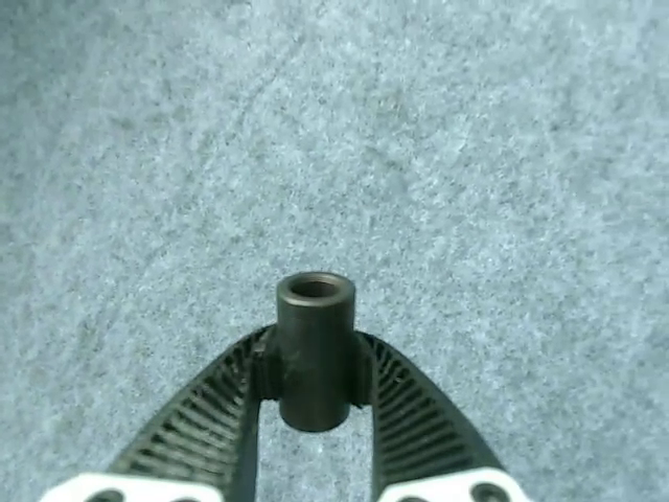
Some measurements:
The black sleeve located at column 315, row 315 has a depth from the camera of 0.104 metres.
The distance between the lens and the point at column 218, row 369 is 0.104 metres.
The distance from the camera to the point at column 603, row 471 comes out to 0.156 metres.
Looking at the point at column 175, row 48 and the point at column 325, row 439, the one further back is the point at column 175, row 48.
